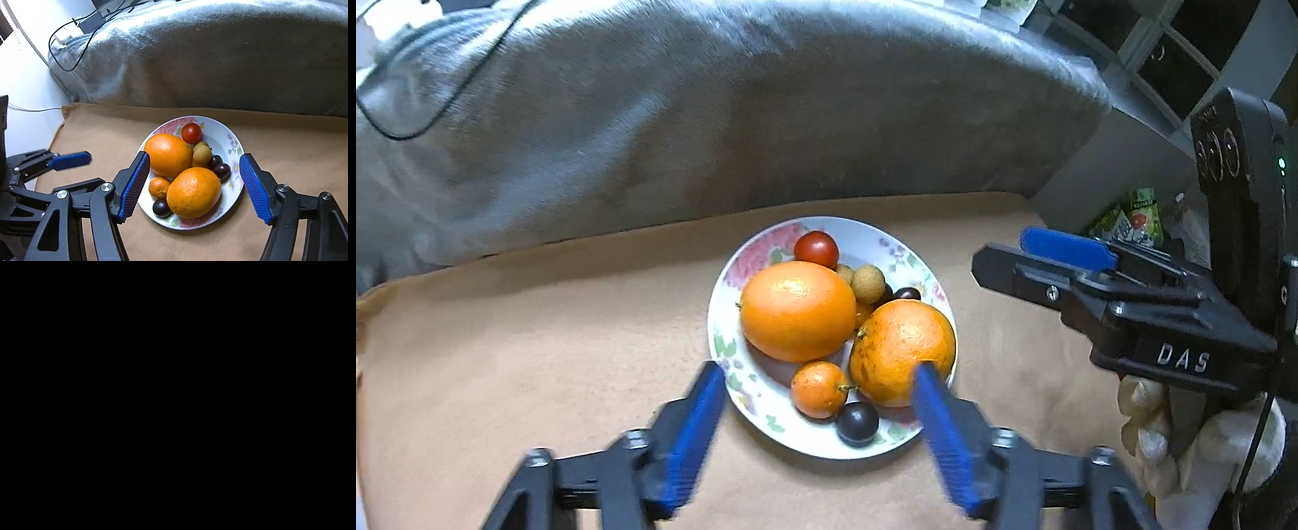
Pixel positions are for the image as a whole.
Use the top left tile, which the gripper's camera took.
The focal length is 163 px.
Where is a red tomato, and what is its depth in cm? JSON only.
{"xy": [190, 133], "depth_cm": 24.4}
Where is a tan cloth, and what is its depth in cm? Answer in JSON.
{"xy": [297, 144], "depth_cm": 21.4}
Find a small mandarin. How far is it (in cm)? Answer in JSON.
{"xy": [160, 187], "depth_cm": 21.1}
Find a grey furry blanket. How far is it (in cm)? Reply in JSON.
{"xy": [245, 52], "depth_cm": 17.6}
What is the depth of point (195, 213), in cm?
16.0
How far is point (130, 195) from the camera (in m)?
0.073
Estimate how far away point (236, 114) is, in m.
0.271
